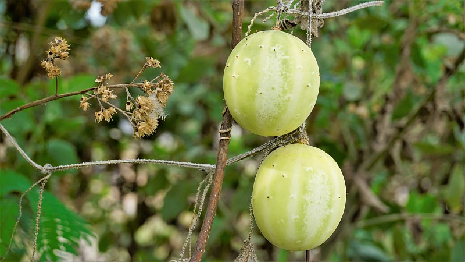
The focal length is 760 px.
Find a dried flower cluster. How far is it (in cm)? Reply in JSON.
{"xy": [138, 105], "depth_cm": 33.1}
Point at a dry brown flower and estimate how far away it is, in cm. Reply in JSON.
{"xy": [55, 53], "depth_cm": 33.0}
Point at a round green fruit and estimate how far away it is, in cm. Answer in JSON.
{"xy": [299, 197], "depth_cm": 32.7}
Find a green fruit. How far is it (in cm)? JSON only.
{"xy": [271, 82], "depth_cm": 31.9}
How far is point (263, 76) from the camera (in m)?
0.319
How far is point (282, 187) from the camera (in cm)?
32.8
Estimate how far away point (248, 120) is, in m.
0.325
